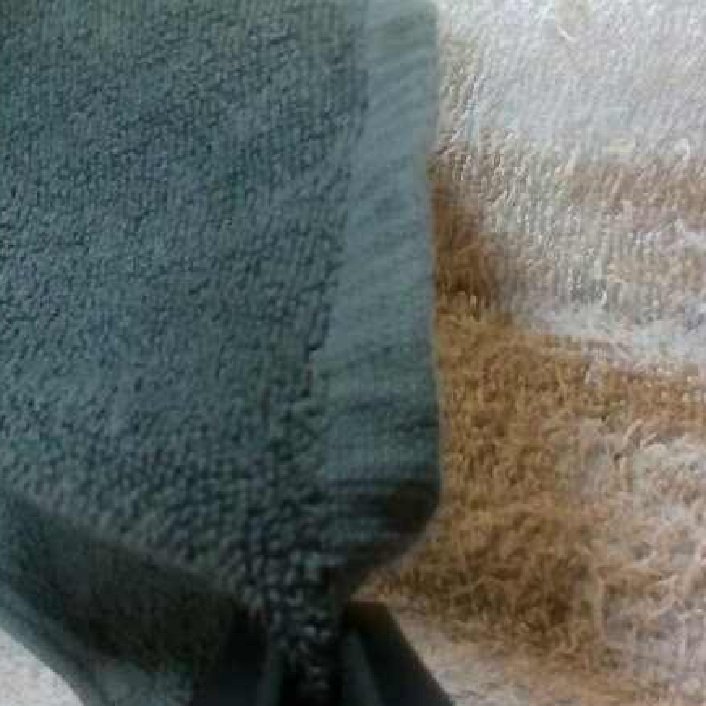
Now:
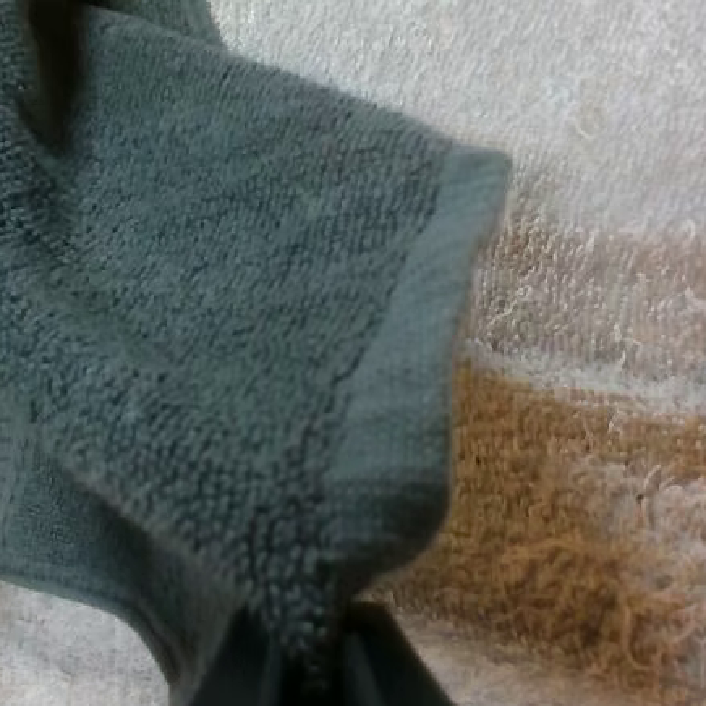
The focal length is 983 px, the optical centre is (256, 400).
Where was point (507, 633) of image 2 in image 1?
[467, 608]
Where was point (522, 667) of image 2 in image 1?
[482, 645]
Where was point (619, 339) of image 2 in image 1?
[599, 276]
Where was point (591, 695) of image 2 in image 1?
[559, 675]
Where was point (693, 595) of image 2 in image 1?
[674, 565]
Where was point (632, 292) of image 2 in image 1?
[615, 222]
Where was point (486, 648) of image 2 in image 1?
[443, 624]
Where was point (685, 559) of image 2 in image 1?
[666, 525]
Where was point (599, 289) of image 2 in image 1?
[579, 218]
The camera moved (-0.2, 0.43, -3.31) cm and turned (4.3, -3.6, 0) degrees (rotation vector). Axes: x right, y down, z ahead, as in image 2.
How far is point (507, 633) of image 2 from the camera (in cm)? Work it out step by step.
In image 1: (467, 608)
Lens distortion: small
Corrected for the turn = (467, 608) rotated by (-4.3, 3.6, 0) degrees = (537, 690)
Parallax in y = 690 − 633 = 57 px
Pixels from centre = 690 − 400 = 290 px
Depth = (focal length × move down − pixels from centre × move ahead) / parallax = (983 × 0.43 − 290 × (-3.31)) / 57 = (422.69 − (-959.9)) / 57 = 1382.59 / 57 = 24.3 cm
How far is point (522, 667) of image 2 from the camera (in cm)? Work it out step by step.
In image 1: (482, 645)
Lens distortion: small
Corrected for the turn = (482, 645) rotated by (-4.3, 3.6, 0) degrees = (554, 730)
Parallax in y = 730 − 667 = 63 px
Pixels from centre = 730 − 400 = 330 px
Depth = (focal length × move down − pixels from centre × move ahead) / parallax = (983 × 0.43 − 330 × (-3.31)) / 63 = (422.69 − (-1092.3)) / 63 = 1514.99 / 63 = 24.0 cm
